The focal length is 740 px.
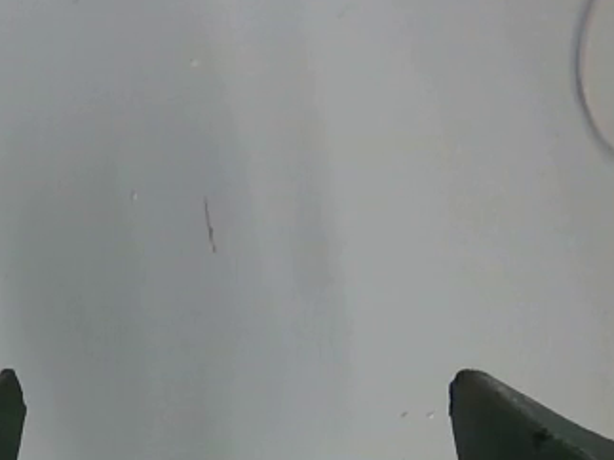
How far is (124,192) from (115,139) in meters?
0.025

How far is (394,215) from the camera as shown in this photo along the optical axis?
1.127ft

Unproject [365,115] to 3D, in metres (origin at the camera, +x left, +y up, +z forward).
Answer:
(-0.026, 0.052, 0.346)

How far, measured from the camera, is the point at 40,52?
341 millimetres

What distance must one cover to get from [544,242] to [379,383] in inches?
3.86

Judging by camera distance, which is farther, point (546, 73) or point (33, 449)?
point (546, 73)

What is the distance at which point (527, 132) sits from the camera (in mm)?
349

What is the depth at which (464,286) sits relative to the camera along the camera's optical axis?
1.125 feet

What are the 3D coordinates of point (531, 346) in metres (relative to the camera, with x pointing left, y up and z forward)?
(-0.101, -0.053, 0.343)

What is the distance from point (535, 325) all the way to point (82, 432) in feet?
0.698

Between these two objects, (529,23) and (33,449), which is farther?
(529,23)

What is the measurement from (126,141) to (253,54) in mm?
71

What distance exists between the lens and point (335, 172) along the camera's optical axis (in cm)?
34.4

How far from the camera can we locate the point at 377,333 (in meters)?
0.340

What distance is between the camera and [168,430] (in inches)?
13.07

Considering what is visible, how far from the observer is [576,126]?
1.150 ft

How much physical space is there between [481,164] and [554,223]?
1.66 inches

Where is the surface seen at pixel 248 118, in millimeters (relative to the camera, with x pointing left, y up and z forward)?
(27, 50, 343)

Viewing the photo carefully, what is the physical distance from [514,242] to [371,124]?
84 mm

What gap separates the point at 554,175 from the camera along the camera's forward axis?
1.143 feet
